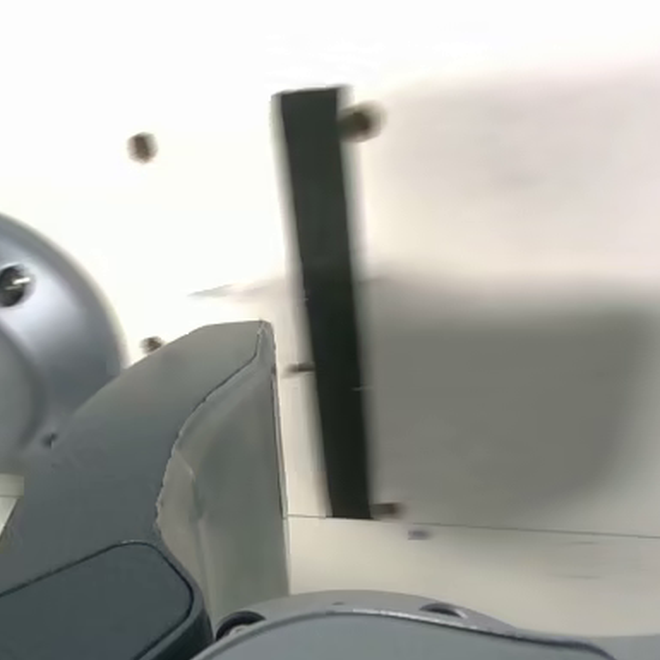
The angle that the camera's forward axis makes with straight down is 28°.
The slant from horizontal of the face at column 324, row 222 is 1°.
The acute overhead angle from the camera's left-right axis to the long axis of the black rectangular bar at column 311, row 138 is 84°.
